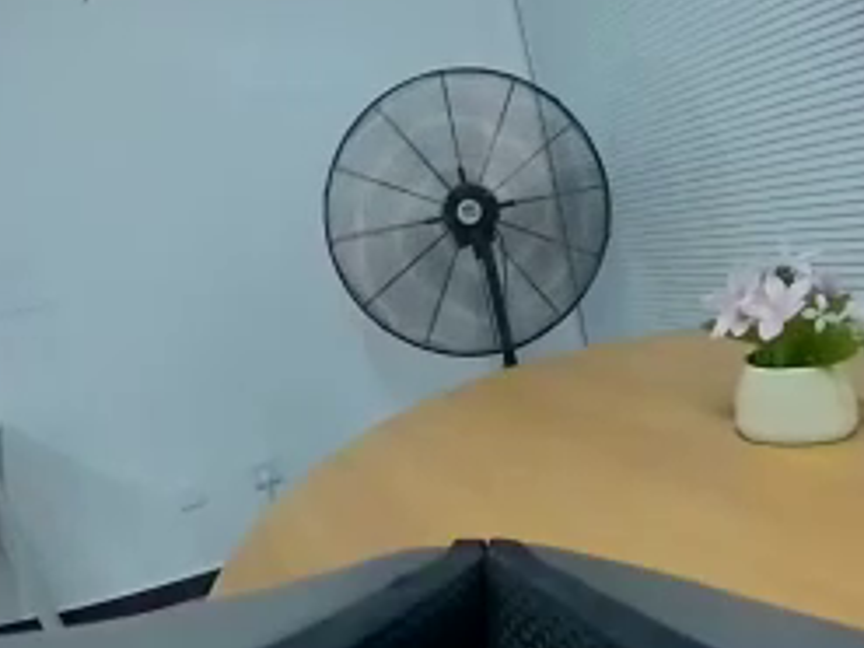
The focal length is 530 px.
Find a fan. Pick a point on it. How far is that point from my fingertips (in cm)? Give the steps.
Where the fingertips would meet: at (456, 526), depth ≈ 10.7 cm
Fan: at (463, 183), depth ≈ 140.6 cm
Ahead = object depth − fingertip depth = 140.6 − 10.7 = 129.9 cm
Right of the fingertips ≈ -6.3 cm
Down from the fingertips ≈ -30.6 cm
Straight-line distance = √(ahead² + right² + down²) = √(129.9² + (-6.3)² + (-30.6)²) = 133.6 cm
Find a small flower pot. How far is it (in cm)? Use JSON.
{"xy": [792, 408], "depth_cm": 45.7}
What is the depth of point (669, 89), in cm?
115.3
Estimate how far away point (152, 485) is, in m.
1.416
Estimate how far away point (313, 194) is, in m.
1.584
